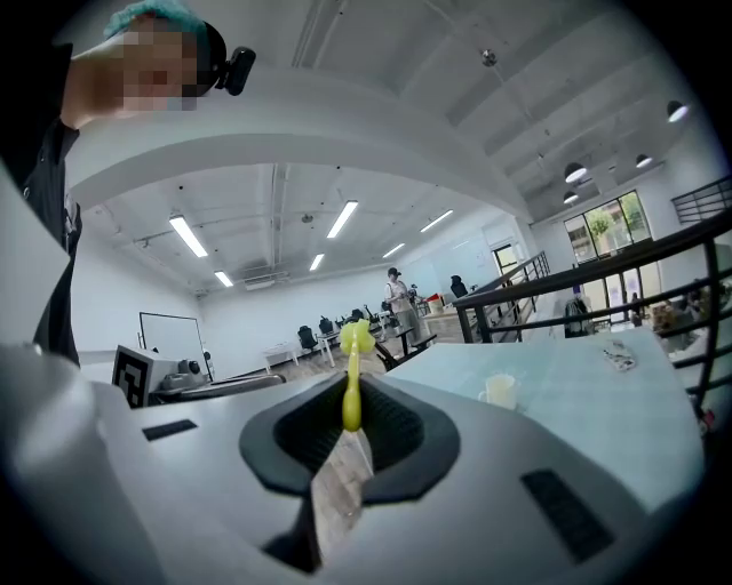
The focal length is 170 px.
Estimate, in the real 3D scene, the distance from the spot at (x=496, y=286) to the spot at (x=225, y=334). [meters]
6.023 m.

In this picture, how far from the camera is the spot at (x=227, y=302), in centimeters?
444.9 cm.

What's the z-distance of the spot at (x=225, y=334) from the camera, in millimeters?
4236 mm.

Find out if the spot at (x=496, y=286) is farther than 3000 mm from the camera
No.

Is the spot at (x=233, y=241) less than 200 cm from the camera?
No.

